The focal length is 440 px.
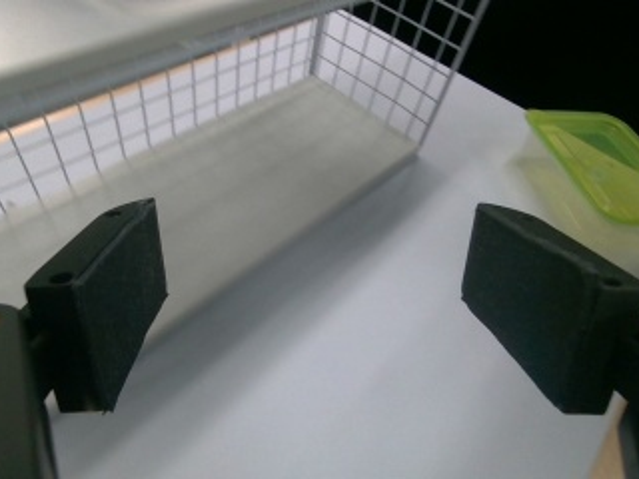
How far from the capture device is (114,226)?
8.6cm

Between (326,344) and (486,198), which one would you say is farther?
(486,198)

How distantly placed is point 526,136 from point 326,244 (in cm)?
30.7

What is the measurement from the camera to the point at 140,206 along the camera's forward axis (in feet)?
0.313

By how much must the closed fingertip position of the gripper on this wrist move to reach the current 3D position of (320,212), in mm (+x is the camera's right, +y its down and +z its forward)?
(-1, -24, 250)

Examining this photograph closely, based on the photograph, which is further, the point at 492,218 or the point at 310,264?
the point at 310,264

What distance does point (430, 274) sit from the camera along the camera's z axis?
1.191ft

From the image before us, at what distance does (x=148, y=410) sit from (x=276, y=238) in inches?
5.90

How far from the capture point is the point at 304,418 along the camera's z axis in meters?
0.271

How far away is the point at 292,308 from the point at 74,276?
0.839ft

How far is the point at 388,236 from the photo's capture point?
380 mm

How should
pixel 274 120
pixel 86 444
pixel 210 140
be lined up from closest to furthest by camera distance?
pixel 86 444, pixel 210 140, pixel 274 120

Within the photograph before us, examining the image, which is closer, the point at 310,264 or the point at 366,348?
the point at 366,348

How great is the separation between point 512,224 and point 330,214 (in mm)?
279

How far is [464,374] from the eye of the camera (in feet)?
1.027

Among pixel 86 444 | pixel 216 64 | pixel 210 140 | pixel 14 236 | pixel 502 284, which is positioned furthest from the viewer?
pixel 216 64

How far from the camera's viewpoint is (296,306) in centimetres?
32.0

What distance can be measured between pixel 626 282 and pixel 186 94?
446mm

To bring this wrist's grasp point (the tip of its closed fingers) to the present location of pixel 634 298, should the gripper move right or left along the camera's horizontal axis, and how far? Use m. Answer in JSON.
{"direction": "right", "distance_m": 0.051}

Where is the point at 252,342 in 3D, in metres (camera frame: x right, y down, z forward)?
(-0.046, 0.071, 0.296)

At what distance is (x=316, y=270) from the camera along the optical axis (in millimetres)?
343

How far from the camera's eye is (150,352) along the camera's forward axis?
0.905 ft

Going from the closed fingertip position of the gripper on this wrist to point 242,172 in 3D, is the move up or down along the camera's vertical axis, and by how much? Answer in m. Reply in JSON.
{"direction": "up", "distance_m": 0.060}

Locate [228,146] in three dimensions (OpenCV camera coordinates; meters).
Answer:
(-0.084, -0.085, 0.393)

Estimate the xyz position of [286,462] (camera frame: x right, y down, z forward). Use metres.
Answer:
(-0.020, 0.131, 0.254)

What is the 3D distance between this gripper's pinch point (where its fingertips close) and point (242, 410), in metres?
0.193

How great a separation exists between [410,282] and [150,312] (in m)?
0.281
